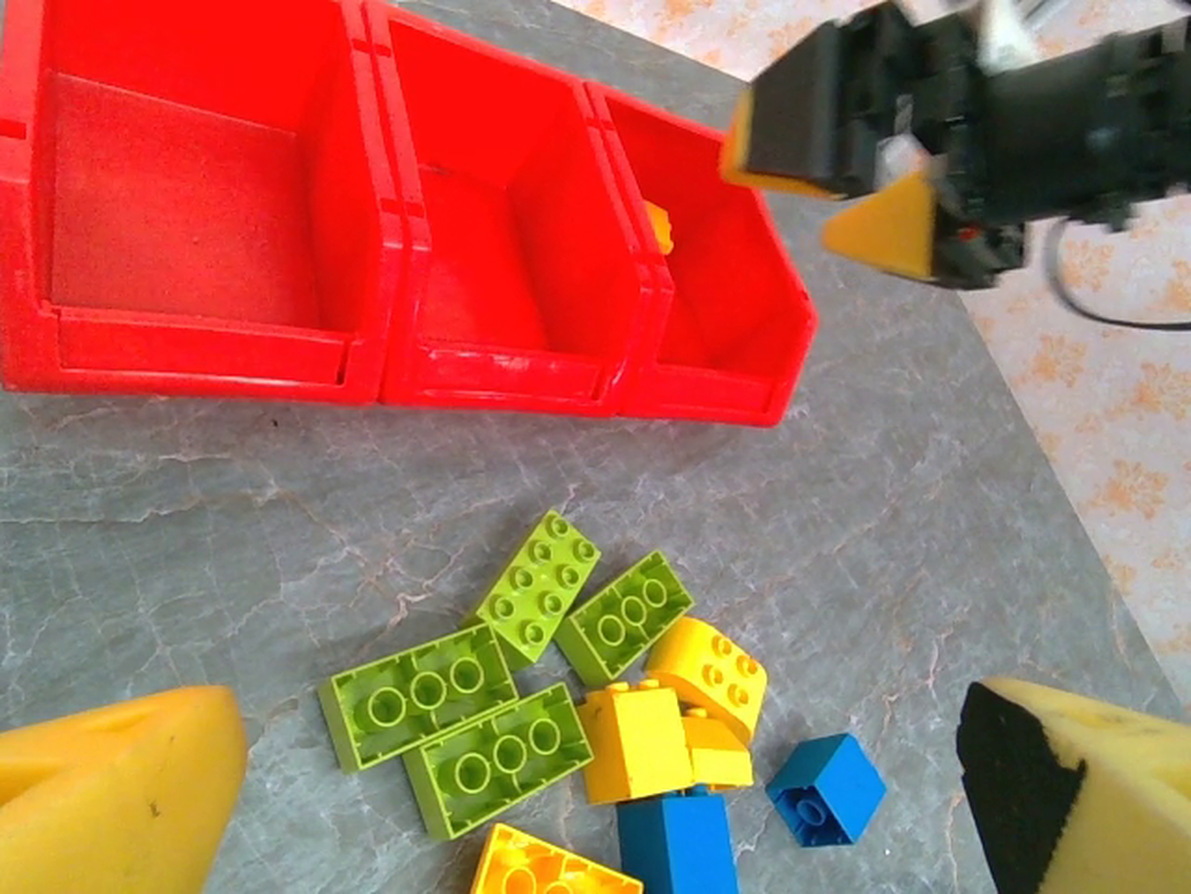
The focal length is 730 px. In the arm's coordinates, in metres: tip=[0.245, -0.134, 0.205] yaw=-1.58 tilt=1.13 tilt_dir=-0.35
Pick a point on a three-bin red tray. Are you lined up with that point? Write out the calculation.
Three-bin red tray: at (291, 200)
Going straight down, the gripper lands at: (257, 836)
Gap right in the image ≈ -0.048 m, ignoring height (the point only appears right of the landing spot because of the viewpoint)
Gap up in the image ≈ 0.267 m
Image right, in the arm's axes = (cos(yaw), sin(yaw)) = (cos(-1.58), sin(-1.58)) = (-0.009, -1.000)
Image up, in the arm's axes = (-sin(yaw), cos(yaw)) = (1.000, -0.009)
Move = gap right × image right + gap up × image up = -0.048 × (-0.009, -1.000) + 0.267 × (1.000, -0.009) = (0.267, 0.046) m
New position = tip + move = (0.245, -0.134) + (0.267, 0.046) = (0.512, -0.088) m
Distance to move = √(0.267² + 0.046²) = 0.271 m
Lined up (within 0.02 m)? 0.271 ≥ 0.02, so no
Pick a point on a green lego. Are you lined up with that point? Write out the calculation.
Green lego: at (494, 762)
Going straight down, the gripper lands at: (257, 836)
Gap right in the image ≈ 0.071 m
Gap up in the image ≈ 0.026 m
Image right, in the arm's axes = (cos(yaw), sin(yaw)) = (cos(-1.58), sin(-1.58)) = (-0.009, -1.000)
Image up, in the arm's axes = (-sin(yaw), cos(yaw)) = (1.000, -0.009)
Move = gap right × image right + gap up × image up = 0.071 × (-0.009, -1.000) + 0.026 × (1.000, -0.009) = (0.025, -0.071) m
New position = tip + move = (0.245, -0.134) + (0.025, -0.071) = (0.270, -0.205) m
Distance to move = √(0.025² + (-0.071)²) = 0.075 m
Lined up (within 0.02 m)? 0.075 ≥ 0.02, so no
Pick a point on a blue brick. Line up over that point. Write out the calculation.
Blue brick: at (829, 790)
Going straight down, the gripper lands at: (257, 836)
Gap right in the image ≈ 0.231 m
Gap up in the image ≈ 0.026 m
Image right, in the arm's axes = (cos(yaw), sin(yaw)) = (cos(-1.58), sin(-1.58)) = (-0.009, -1.000)
Image up, in the arm's axes = (-sin(yaw), cos(yaw)) = (1.000, -0.009)
Move = gap right × image right + gap up × image up = 0.231 × (-0.009, -1.000) + 0.026 × (1.000, -0.009) = (0.024, -0.231) m
New position = tip + move = (0.245, -0.134) + (0.024, -0.231) = (0.269, -0.365) m
Distance to move = √(0.024² + (-0.231)²) = 0.232 m
Lined up before the move (within 0.02 m)? 0.232 ≥ 0.02, so no
